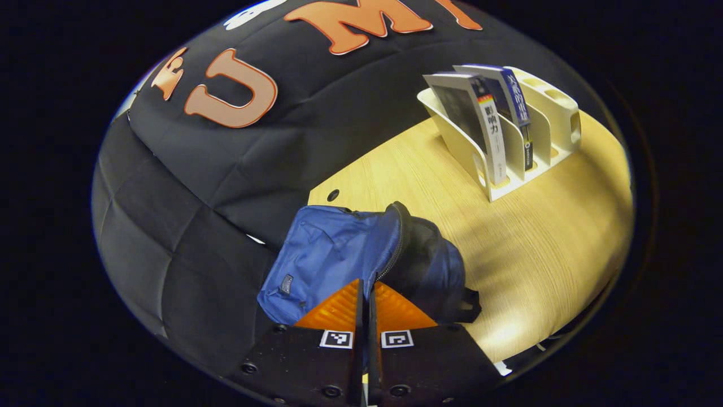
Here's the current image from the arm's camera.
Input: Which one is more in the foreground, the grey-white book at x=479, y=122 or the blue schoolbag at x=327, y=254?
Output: the grey-white book
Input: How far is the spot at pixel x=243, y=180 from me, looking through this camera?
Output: around 24.9 inches
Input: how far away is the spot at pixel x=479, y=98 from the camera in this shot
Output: around 6.6 inches
